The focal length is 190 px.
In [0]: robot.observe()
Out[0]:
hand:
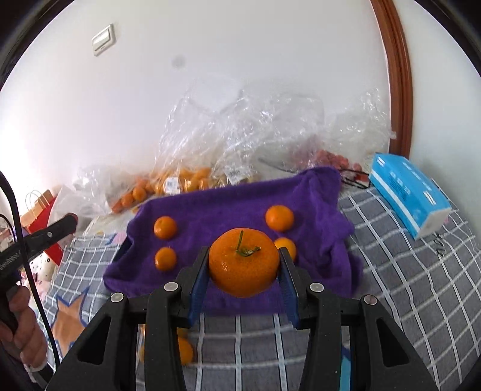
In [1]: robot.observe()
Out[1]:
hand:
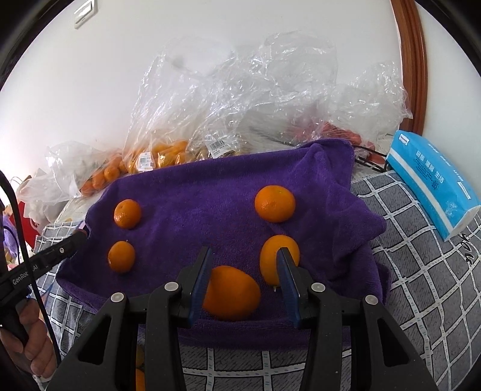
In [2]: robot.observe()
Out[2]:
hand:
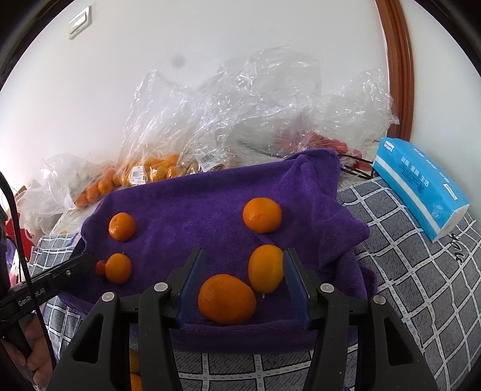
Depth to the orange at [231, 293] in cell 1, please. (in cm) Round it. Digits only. 10
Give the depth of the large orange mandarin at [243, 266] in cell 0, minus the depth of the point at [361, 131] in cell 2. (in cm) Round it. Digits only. -20
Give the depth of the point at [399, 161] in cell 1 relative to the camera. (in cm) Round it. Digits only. 19
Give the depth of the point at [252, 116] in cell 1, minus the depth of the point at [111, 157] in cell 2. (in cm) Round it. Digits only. -15
